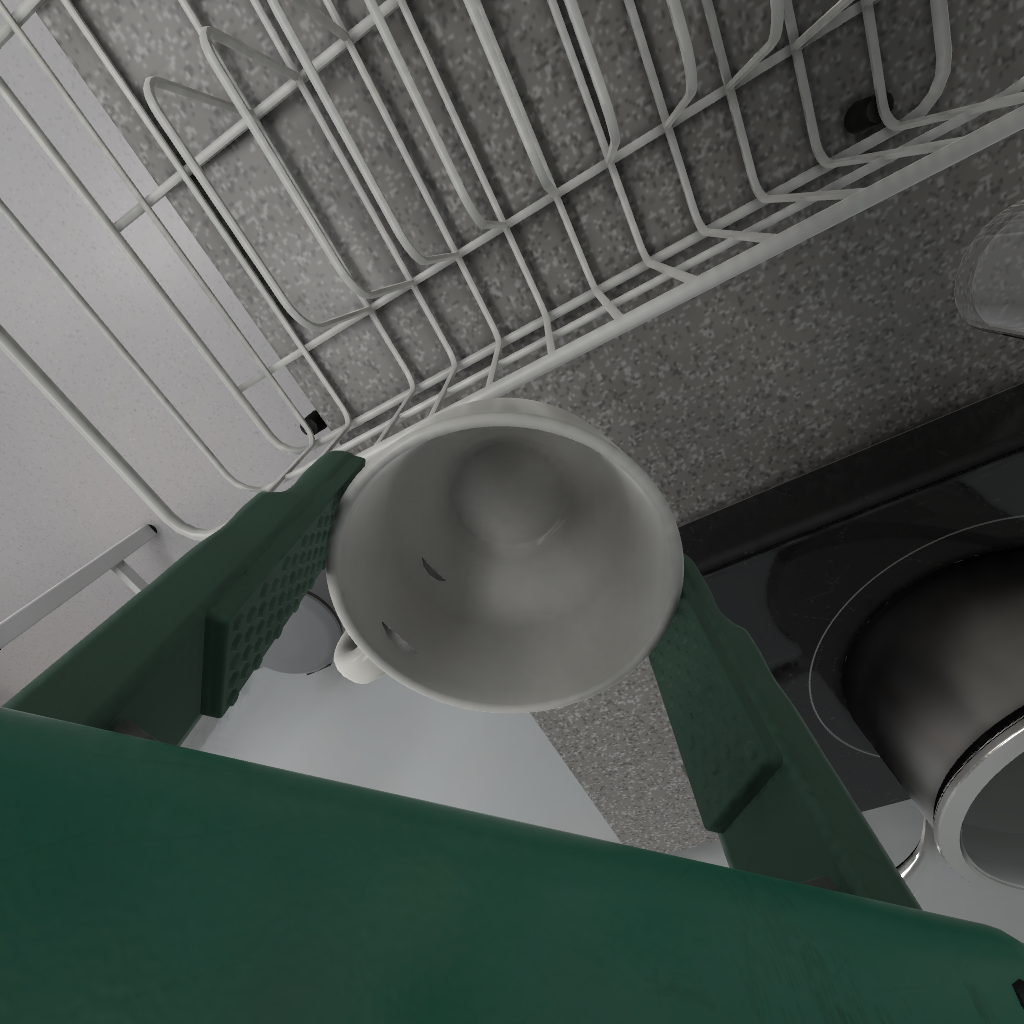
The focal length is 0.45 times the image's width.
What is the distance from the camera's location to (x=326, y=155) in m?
0.26

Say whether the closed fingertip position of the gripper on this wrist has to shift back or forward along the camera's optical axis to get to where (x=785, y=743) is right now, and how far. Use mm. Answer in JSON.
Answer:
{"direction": "back", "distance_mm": 62}

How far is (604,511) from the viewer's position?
6.21 inches

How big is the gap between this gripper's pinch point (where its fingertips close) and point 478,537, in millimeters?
34

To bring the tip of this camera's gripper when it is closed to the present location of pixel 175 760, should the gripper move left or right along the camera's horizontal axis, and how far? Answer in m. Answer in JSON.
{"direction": "left", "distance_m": 0.027}

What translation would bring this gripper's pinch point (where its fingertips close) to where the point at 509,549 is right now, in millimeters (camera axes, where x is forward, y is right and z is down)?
(33, 0, 8)

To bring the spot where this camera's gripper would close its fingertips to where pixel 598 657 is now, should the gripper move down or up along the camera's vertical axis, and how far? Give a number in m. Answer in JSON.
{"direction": "down", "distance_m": 0.036}

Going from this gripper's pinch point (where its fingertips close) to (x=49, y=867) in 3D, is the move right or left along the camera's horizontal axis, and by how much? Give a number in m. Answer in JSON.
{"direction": "left", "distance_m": 0.029}

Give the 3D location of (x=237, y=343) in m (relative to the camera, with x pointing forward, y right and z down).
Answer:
(1.177, -0.662, -0.406)

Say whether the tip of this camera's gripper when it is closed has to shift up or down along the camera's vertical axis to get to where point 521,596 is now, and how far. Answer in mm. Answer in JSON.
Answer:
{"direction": "down", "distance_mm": 24}

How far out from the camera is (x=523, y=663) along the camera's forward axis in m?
0.15

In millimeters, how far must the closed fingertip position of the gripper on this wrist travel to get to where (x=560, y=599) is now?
36

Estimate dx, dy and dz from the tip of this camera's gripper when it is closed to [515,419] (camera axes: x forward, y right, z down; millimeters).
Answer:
(-44, 2, -25)

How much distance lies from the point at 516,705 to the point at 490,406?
3.31 inches

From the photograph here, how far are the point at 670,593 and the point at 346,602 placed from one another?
8.2 cm

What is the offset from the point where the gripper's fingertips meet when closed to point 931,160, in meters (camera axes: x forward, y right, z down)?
(0.010, 0.136, -0.118)

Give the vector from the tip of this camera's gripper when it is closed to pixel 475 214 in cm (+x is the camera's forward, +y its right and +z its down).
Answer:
(5.2, -1.4, -12.6)

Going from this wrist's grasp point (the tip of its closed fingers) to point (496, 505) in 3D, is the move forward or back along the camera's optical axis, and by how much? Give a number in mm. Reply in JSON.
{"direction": "forward", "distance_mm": 26}

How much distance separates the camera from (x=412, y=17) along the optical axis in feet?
0.74

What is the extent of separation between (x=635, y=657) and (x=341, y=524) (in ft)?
0.27
